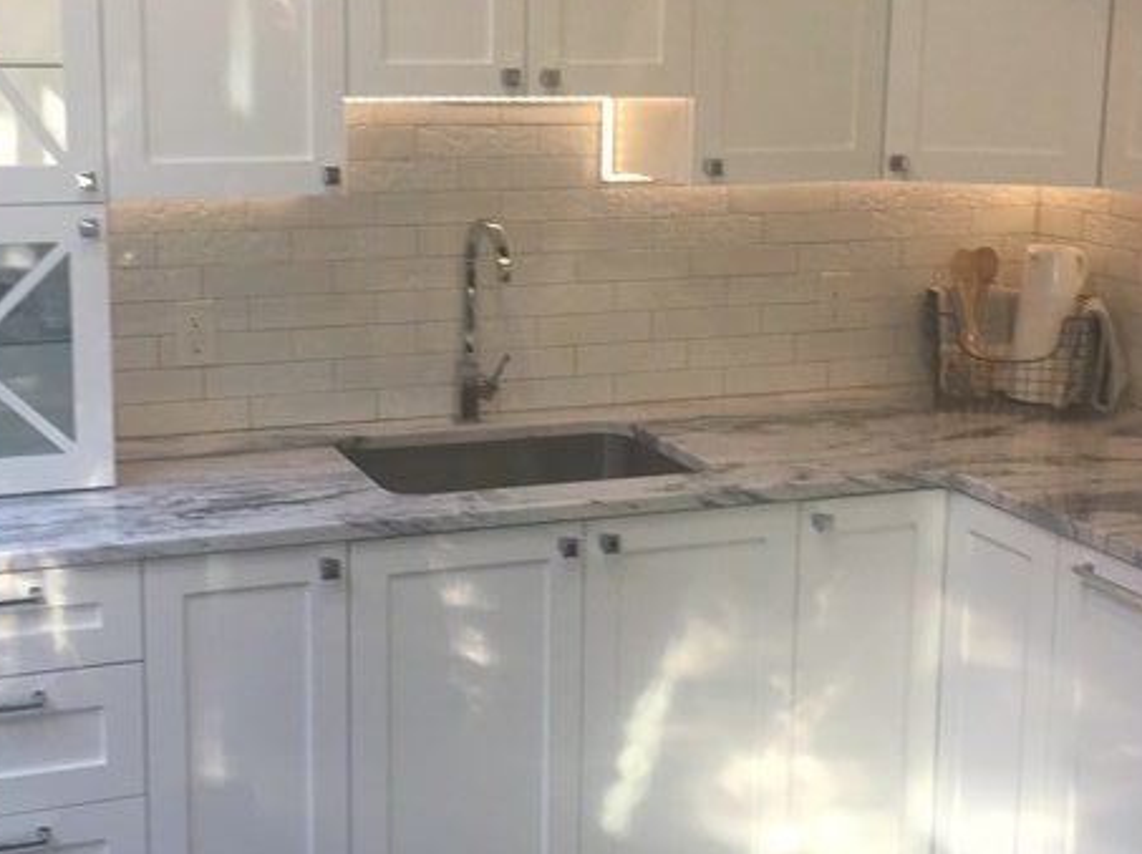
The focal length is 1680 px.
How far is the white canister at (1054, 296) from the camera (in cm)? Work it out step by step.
Endpoints: (1056, 244), (1042, 359)
Real span ≈ 23.1 cm
Apparent span = √((1056 - 1042)² + (359 - 244)²) = 116 px
Distance = focal length × real span / apparent span = 1680 × 23.1 / 116 = 334.6 cm
